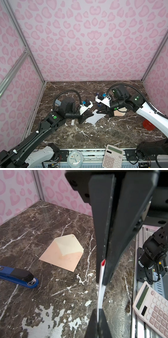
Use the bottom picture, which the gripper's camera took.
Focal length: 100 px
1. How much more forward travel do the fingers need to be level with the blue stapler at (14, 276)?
7.8 inches forward.
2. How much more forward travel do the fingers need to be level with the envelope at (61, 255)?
13.7 inches forward.
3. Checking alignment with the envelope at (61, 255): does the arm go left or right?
My answer: left.
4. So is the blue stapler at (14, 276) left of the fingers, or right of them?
Left for the blue stapler at (14, 276).
